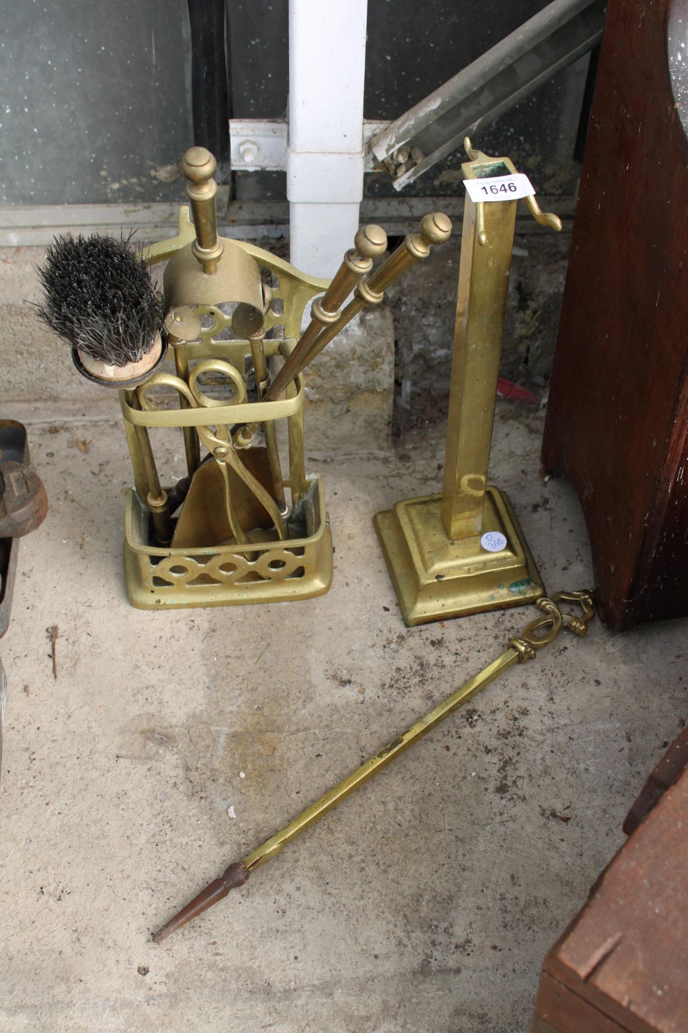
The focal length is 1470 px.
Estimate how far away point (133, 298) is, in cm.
123.0
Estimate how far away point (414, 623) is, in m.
1.480
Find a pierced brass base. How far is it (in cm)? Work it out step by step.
Pixel: (227, 565)
Opposite edges: (126, 571), (330, 557)
Span in the image = sqrt((330 - 126)^2 + (571 - 557)^2) = 204 px
True span ≈ 20.6 cm
Depth = focal length * true span / span in the image = 1470 * 20.6 / 204 = 148.4 cm
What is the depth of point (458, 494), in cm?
145.3
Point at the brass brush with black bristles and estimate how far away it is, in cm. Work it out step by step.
Pixel: (100, 297)
Opposite edges: (56, 238), (143, 355)
Span in the image = sqrt((143 - 56)^2 + (355 - 238)^2) = 146 px
True span ≈ 12.3 cm
Depth = focal length * true span / span in the image = 1470 * 12.3 / 146 = 123.8 cm
